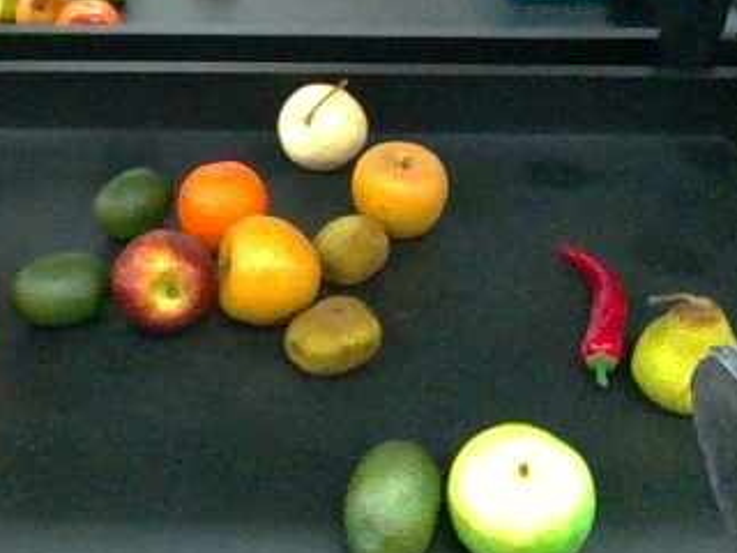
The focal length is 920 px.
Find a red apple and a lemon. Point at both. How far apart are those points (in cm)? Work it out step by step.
Red apple: at (164, 277), depth ~ 68.9 cm
Lemon: at (680, 355), depth ~ 62.4 cm
Offset across the image ~ 36.1 cm
Depth offset = 68.9 - 62.4 = 6.5 cm
Total distance = sqrt(offset across the image**2 + depth offset**2) = sqrt(36.1**2 + 6.5**2) = 36.7 cm
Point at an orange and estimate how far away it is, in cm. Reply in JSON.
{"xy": [219, 199], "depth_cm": 78.3}
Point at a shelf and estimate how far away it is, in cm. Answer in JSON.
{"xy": [194, 510], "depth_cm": 57.9}
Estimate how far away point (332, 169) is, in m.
0.93
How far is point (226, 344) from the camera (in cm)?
70.7
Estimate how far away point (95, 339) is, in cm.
71.2
